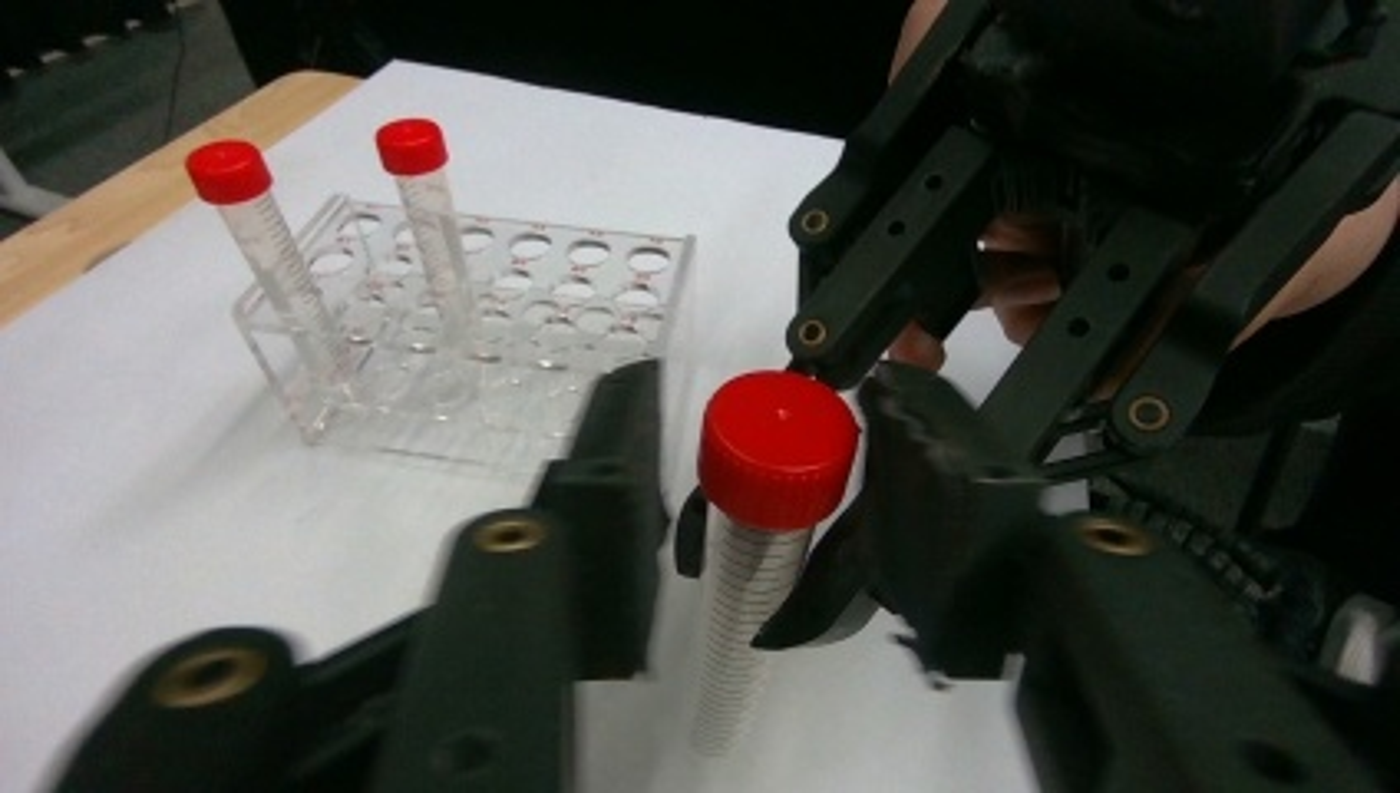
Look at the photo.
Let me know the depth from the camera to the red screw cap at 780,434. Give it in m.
0.093
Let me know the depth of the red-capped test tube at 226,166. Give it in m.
0.214
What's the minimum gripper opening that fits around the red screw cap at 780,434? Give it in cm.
1.9
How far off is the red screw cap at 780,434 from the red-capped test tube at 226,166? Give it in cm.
20.8
